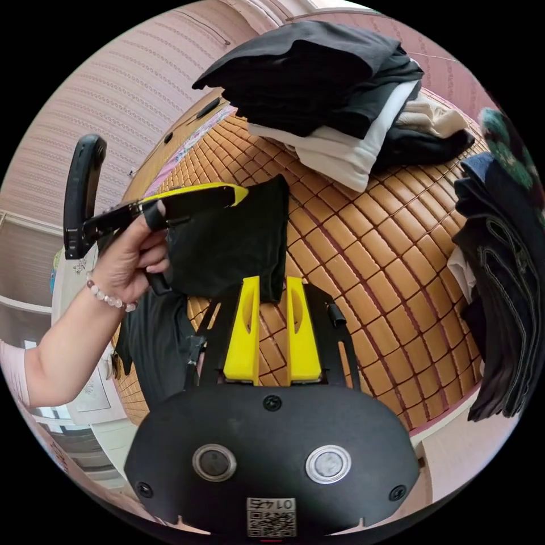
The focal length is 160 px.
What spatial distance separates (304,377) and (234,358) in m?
0.031

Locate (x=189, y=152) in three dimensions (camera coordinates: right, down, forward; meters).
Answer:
(-0.257, -0.382, 0.356)

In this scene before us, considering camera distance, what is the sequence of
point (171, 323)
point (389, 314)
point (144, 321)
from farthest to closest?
point (144, 321) > point (171, 323) > point (389, 314)

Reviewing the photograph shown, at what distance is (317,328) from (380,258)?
4.31 inches

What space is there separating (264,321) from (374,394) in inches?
5.71

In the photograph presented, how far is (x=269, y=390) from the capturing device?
0.154ft

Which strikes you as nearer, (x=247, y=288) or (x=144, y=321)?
(x=247, y=288)

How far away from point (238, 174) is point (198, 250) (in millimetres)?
144

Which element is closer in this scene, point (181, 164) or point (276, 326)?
point (276, 326)

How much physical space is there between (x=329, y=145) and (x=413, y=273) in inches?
5.82

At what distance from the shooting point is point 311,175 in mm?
176

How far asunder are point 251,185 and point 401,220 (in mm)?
202

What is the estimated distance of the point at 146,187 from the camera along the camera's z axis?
518 mm

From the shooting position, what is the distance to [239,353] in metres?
0.065

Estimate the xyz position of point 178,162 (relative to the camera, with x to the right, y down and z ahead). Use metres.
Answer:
(-0.319, -0.387, 0.390)

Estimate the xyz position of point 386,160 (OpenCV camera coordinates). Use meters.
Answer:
(0.127, -0.132, 0.122)

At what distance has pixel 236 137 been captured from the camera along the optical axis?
26.0 centimetres

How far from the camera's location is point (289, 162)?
194 mm

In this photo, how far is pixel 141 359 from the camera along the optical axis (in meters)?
0.306

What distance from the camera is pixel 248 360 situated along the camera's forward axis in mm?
62

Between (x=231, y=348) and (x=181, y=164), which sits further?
(x=181, y=164)

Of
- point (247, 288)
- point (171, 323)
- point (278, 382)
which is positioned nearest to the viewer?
point (247, 288)

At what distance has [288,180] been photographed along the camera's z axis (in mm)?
190
